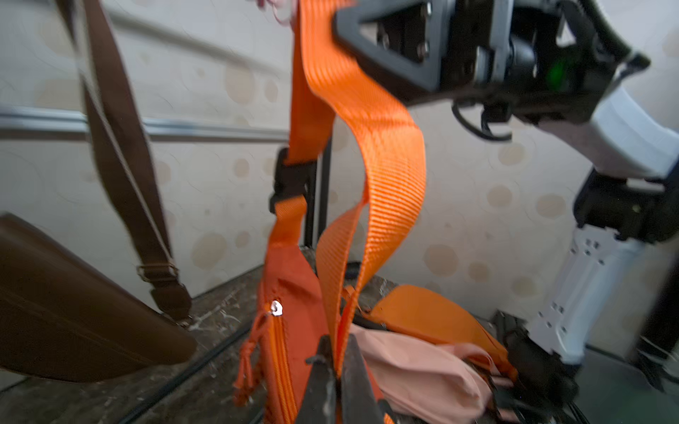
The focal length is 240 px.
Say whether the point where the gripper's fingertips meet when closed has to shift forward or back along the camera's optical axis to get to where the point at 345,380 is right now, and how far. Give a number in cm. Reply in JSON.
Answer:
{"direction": "back", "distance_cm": 2.7}

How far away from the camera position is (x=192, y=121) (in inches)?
22.95

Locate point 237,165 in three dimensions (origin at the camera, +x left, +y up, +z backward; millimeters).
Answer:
(300, 129, -716)

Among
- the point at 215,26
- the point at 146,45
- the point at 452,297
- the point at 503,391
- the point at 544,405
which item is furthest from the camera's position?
the point at 452,297

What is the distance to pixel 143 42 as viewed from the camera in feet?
1.555

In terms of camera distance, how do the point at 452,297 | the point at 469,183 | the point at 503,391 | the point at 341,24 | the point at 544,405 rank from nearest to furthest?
the point at 341,24 → the point at 544,405 → the point at 503,391 → the point at 469,183 → the point at 452,297

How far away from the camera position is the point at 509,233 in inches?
26.55

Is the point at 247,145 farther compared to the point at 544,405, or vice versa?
the point at 247,145

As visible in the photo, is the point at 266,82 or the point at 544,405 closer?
the point at 544,405

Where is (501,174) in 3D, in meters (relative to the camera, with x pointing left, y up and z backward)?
(-0.459, 0.098, -0.660)

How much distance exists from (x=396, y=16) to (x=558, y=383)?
511 mm

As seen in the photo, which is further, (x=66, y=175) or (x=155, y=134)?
(x=155, y=134)

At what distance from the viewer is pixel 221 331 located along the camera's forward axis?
1.793ft

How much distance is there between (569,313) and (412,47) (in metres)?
0.436

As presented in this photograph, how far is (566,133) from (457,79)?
0.206m

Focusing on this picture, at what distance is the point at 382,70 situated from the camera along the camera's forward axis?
150 millimetres

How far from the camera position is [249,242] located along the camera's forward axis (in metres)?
0.821

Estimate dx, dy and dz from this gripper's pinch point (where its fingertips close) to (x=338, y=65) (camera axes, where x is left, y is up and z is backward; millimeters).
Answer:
(-1, 129, -41)

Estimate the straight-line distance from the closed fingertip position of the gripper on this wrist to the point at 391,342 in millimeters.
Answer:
416

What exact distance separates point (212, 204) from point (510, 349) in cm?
75.7

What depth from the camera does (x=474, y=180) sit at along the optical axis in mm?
697

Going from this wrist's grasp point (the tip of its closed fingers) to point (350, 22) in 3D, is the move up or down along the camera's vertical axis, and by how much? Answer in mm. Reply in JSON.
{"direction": "up", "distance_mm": 152}

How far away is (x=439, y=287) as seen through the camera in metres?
0.809

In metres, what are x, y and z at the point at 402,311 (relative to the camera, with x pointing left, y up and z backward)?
(-0.169, -0.239, -0.607)

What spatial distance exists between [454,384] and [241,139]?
0.746 metres

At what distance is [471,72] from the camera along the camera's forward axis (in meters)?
0.145

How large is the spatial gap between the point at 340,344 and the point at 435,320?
1.993 ft
